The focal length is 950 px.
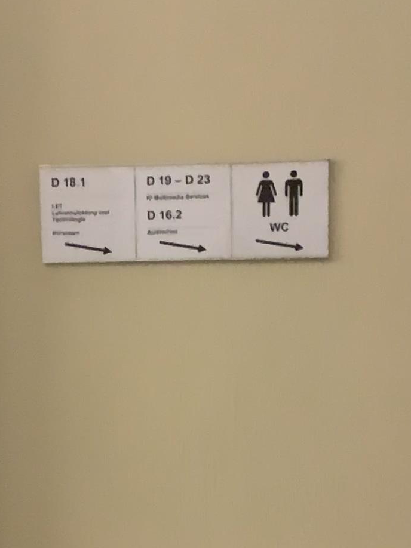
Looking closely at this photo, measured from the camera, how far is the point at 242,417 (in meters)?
2.11

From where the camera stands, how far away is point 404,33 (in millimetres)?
2099

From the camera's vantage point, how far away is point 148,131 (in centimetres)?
212

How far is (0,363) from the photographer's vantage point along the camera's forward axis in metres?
2.13

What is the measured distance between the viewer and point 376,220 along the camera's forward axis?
2106 millimetres

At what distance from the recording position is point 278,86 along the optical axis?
6.92ft

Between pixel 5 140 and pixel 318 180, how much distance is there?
0.70m

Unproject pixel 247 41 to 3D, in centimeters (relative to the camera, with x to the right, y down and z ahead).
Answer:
(9, -50, 211)

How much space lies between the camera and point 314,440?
2.11 metres

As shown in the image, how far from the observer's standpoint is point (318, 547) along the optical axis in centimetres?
211

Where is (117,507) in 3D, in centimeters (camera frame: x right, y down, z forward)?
(-20, 53, 212)

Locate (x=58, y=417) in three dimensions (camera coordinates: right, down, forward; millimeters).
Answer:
(-332, 326, 2126)

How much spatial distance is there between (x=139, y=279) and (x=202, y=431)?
37 cm

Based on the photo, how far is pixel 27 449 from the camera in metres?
2.13
